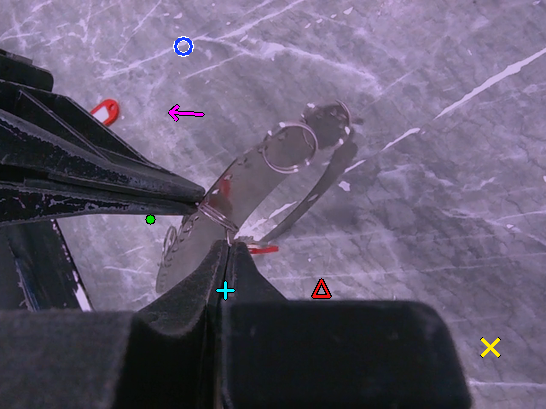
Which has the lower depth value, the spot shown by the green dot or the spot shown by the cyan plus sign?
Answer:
Going with the spot shown by the cyan plus sign.
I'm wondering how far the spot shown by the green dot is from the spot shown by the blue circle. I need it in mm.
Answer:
Roughly 153 mm in a straight line.
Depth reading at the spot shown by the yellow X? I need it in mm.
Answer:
I'd say 246 mm.
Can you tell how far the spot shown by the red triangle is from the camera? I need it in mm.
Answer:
The camera is 277 mm from the spot shown by the red triangle.
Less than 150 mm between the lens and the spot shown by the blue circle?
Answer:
no
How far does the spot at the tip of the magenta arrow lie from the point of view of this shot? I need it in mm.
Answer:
Maybe 316 mm.
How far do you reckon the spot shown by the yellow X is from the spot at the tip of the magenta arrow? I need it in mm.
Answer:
About 294 mm.
